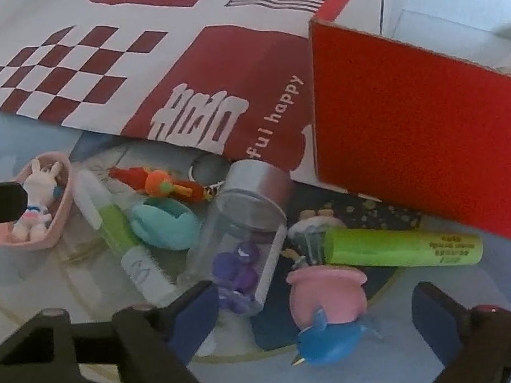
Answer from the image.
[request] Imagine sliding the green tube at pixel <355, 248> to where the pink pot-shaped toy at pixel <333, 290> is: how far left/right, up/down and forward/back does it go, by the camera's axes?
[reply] Left by 0.4 inches / down by 0.7 inches / back by 0.3 inches.
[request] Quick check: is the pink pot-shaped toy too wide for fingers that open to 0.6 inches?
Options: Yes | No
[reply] Yes
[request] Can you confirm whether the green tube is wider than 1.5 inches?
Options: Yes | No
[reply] No
